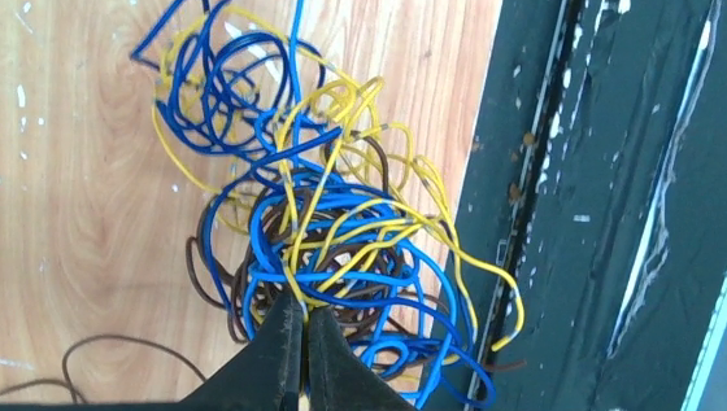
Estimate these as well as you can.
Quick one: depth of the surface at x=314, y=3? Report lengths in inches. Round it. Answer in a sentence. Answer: The estimated depth of the surface at x=314, y=3 from the camera is 10 in.
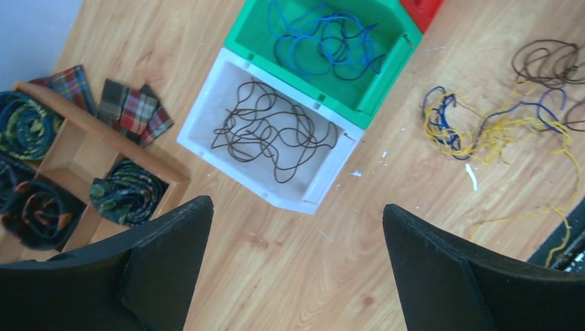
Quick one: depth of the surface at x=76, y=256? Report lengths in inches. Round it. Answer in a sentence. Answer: The estimated depth of the surface at x=76, y=256 from the camera is 3 in.
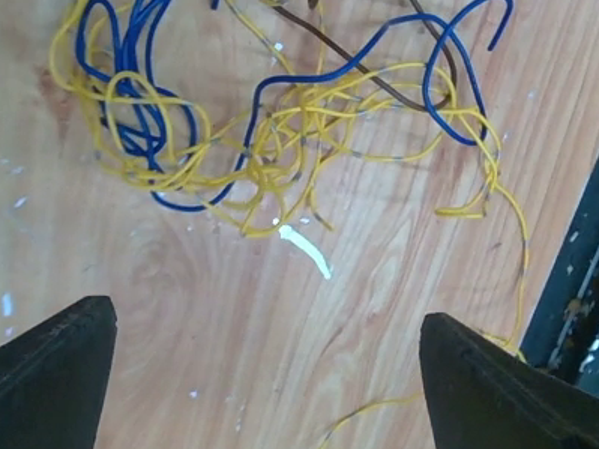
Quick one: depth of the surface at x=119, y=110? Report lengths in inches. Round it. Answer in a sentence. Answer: The estimated depth of the surface at x=119, y=110 from the camera is 8 in.
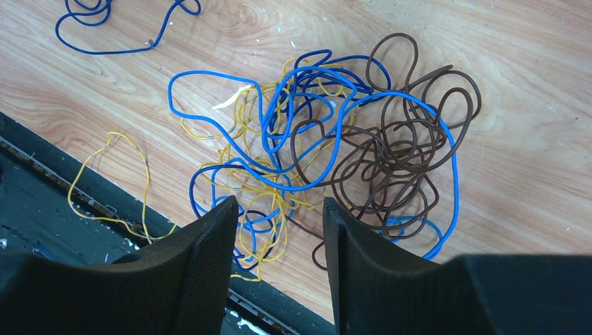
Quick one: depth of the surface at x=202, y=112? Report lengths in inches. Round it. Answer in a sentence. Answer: The estimated depth of the surface at x=202, y=112 from the camera is 9 in.
